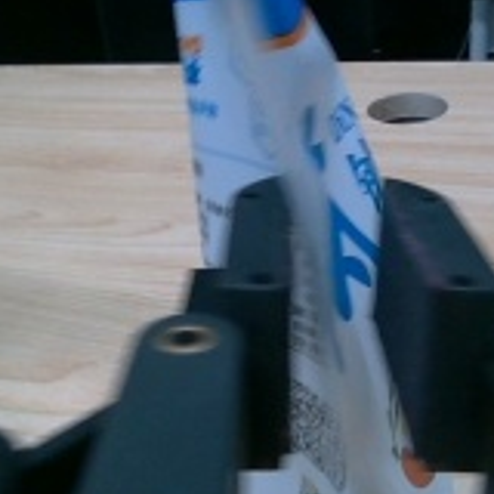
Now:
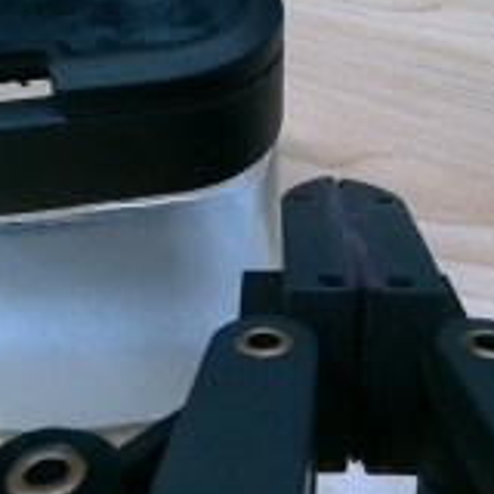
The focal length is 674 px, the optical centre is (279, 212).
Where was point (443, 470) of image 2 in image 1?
on the gripper
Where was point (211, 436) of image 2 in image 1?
on the gripper
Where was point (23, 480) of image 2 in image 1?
on the gripper
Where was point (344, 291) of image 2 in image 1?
on the gripper
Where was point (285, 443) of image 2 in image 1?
on the gripper
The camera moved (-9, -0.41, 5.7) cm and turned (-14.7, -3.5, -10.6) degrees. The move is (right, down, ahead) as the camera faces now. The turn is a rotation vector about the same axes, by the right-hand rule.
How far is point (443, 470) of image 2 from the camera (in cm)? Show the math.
Match in image 1: it moves with the camera, so can't triangulate
Depth by eye ≈ 7.4 cm
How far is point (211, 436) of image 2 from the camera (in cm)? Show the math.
Match in image 1: it moves with the camera, so can't triangulate
Depth by eye ≈ 5.8 cm
